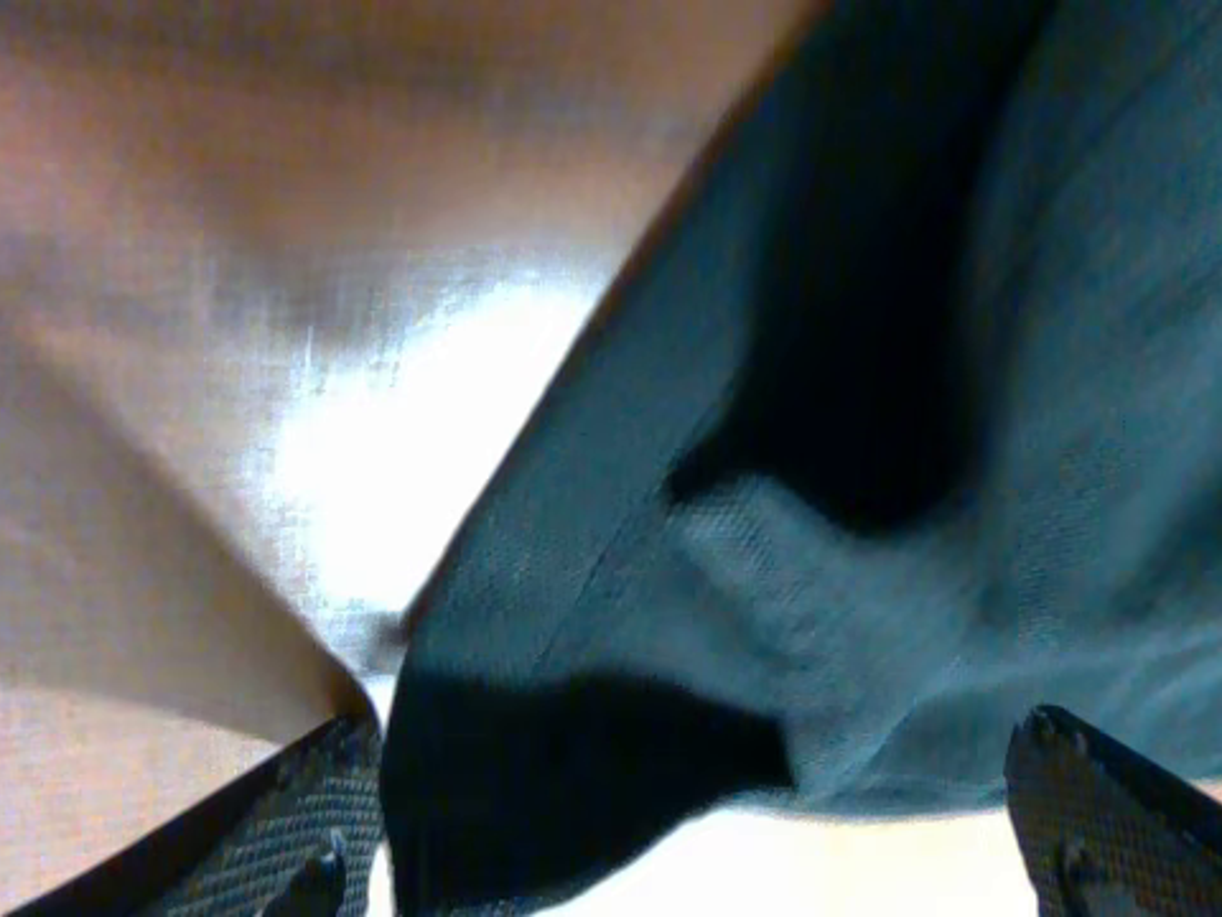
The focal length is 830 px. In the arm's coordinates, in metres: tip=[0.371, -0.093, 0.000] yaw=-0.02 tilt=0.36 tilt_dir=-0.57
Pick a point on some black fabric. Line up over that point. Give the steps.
Black fabric: pixel (1017, 431)
Going straight down, the gripper lands at: (667, 687)
Error right in the picture ≈ 0.040 m
Error up in the picture ≈ 0.032 m
Picture right, in the arm's axes = (cos(yaw), sin(yaw)) = (cos(-0.02), sin(-0.02)) = (1.000, -0.020)
Picture up, in the arm's axes = (-sin(yaw), cos(yaw)) = (0.020, 1.000)
Move = error right × picture right + error up × picture up = 0.040 × (1.000, -0.020) + 0.032 × (0.020, 1.000) = (0.041, 0.031) m
Goal = tip + move = (0.371, -0.093) + (0.041, 0.031) = (0.412, -0.062) m
Distance to move = √(0.041² + 0.031²) = 0.051 m
Lined up to begin with (within 0.02 m)? 0.051 ≥ 0.02, so no
